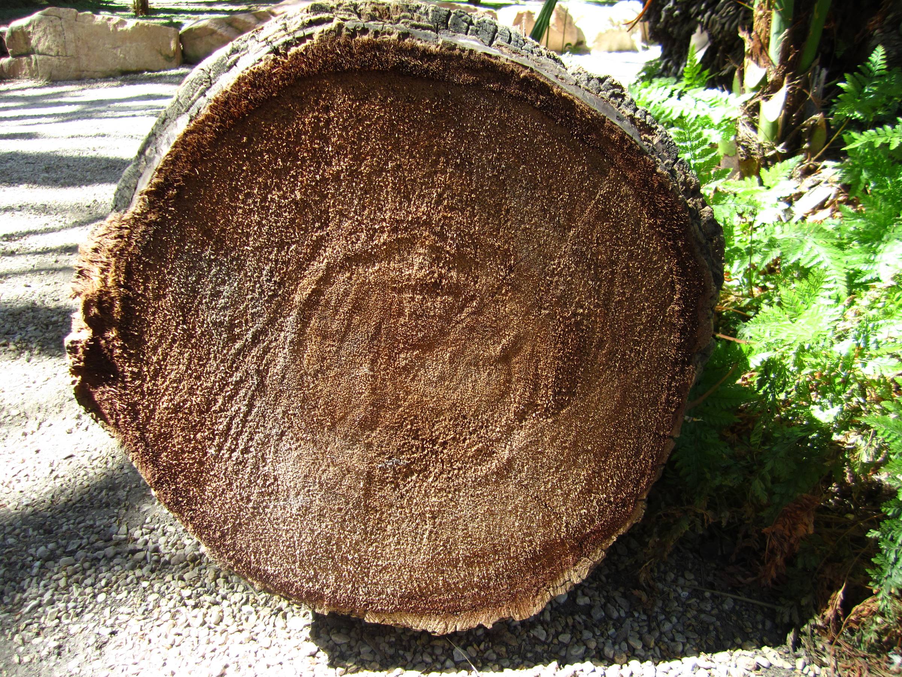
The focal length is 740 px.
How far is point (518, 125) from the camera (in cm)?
46.3
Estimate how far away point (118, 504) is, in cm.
67.9
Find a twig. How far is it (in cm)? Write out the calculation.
Location: (733, 596)
Edge pixels: (680, 586), (779, 607)
Size in pixels = √((779 − 680)² + (607 − 586)²) = 101 px
True size ≈ 8.2 cm
Depth = focal length × true size ÷ size in pixels = 740 × 8.2 ÷ 101 = 60.1 cm
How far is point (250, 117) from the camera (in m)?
0.458
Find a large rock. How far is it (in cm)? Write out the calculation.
Location: (218, 32)
Edge pixels: (181, 48), (273, 8)
Size in pixels = √((273 − 181)² + (48 − 8)²) = 100 px
True size ≈ 35.2 cm
Depth = focal length × true size ÷ size in pixels = 740 × 35.2 ÷ 100 = 260.5 cm
